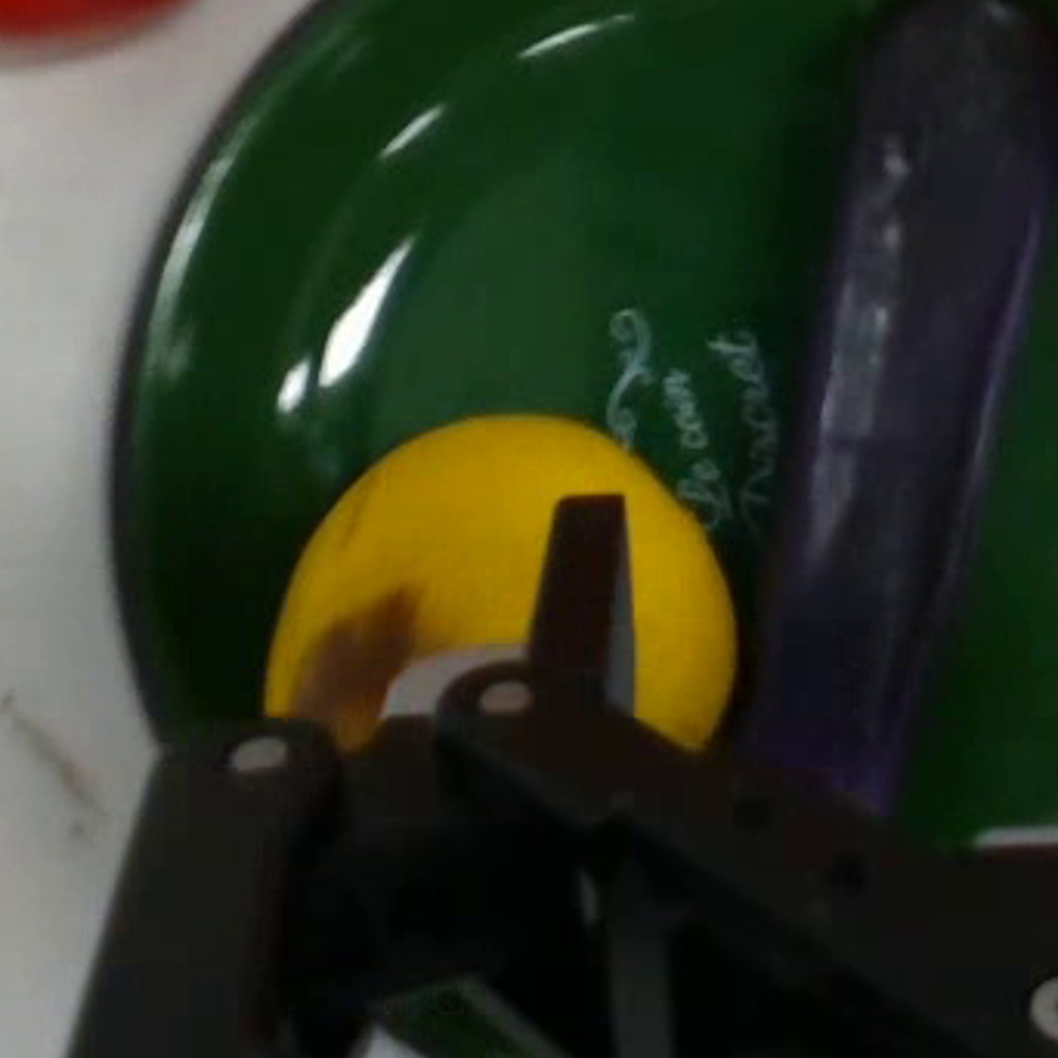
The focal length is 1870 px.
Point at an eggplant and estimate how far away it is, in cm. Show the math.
Location: (917, 382)
Edges: (805, 374), (996, 413)
Size in pixels = √((996 - 805)² + (413 - 374)²) = 195 px
Real size ≈ 3.3 cm
Depth = focal length × real size / size in pixels = 1870 × 3.3 / 195 = 31.6 cm
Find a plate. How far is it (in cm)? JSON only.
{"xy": [518, 196], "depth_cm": 34.6}
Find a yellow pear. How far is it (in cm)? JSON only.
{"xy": [474, 552], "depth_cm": 27.5}
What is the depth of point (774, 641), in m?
0.311
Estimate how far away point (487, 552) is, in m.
0.275
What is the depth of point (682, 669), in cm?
29.3
